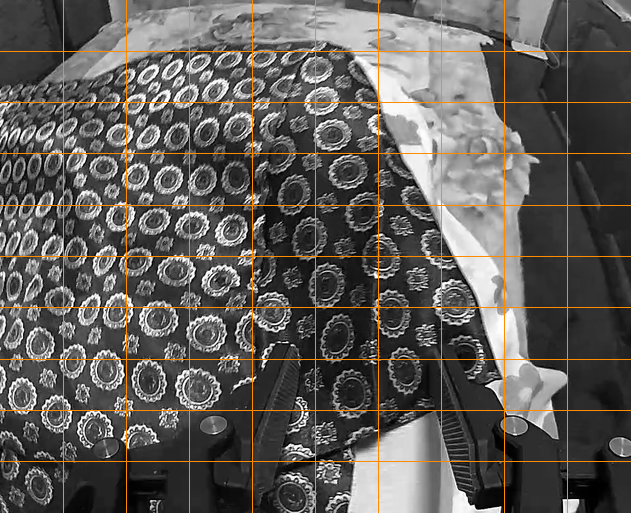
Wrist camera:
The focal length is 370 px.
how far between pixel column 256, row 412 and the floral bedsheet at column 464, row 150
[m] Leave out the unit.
0.615
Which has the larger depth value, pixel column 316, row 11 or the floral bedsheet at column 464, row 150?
pixel column 316, row 11
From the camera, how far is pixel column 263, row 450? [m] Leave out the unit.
0.075
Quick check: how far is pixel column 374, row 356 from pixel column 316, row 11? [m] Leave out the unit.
1.191
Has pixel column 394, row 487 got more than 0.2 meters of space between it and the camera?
no
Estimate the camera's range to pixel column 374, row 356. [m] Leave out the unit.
0.124
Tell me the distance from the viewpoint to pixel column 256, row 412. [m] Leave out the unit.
0.084
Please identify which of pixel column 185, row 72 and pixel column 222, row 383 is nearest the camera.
pixel column 222, row 383
